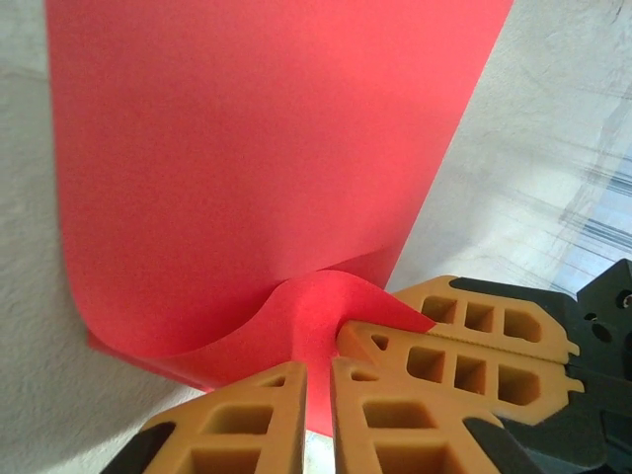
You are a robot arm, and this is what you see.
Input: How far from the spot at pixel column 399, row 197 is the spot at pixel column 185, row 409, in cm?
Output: About 8.5 cm apart.
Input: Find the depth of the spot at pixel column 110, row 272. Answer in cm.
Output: The depth is 6.3 cm.
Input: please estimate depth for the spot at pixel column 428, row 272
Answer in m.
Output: It's about 0.169 m away.
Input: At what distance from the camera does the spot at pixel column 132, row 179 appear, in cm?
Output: Around 5.9 cm.
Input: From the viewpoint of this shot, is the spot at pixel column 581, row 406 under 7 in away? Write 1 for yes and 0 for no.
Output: 1
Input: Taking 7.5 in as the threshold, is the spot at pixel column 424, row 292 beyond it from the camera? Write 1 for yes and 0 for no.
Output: 0
